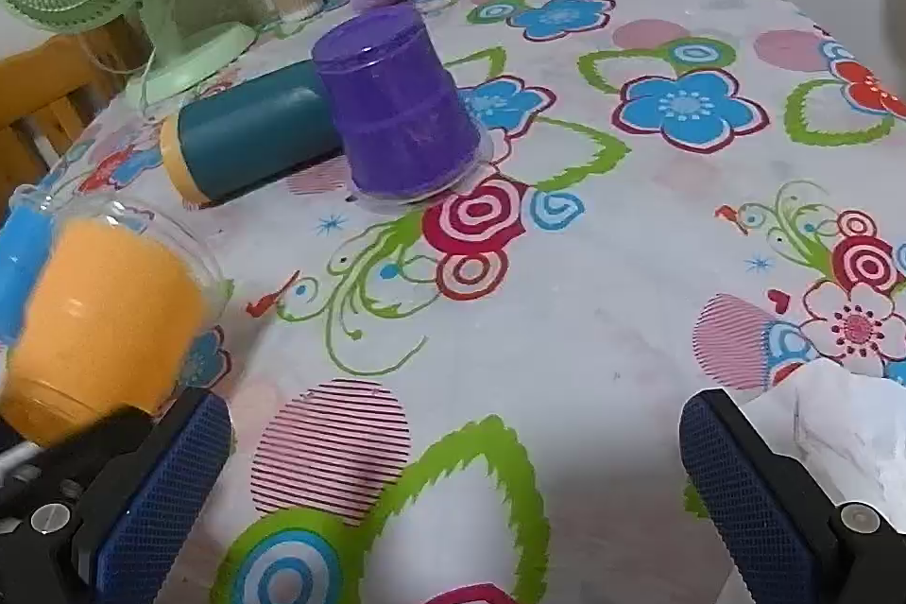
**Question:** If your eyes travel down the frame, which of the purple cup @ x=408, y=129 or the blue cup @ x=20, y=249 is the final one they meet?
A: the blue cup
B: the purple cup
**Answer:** A

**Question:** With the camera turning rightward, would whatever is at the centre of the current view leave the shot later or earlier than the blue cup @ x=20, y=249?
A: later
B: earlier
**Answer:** A

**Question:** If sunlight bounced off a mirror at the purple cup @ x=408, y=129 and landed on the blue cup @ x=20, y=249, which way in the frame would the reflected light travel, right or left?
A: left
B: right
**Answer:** A

